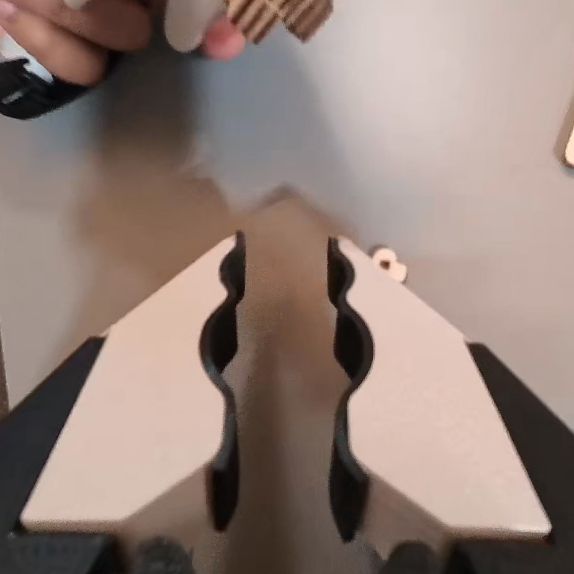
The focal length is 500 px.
How far does the surface at x=437, y=60 sit from the surface at x=303, y=158? Roughly 0.062 meters in a straight line.
How much distance separates the camera from the surface at x=184, y=393? Depth: 0.082 meters.
Estimate, in the real 3D scene, the distance from the surface at x=212, y=514 to the surface at x=105, y=313. Estimated: 0.134 meters.
